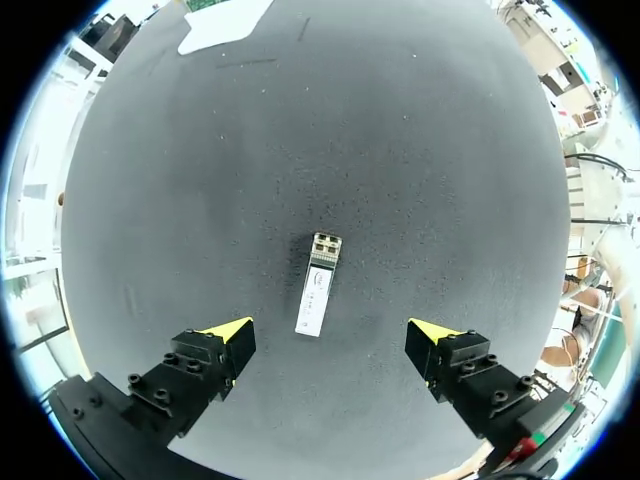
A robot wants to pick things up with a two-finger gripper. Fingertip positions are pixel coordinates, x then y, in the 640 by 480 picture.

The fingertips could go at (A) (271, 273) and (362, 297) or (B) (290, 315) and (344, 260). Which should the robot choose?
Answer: A

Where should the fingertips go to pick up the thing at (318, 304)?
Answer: [[283, 279], [349, 294]]

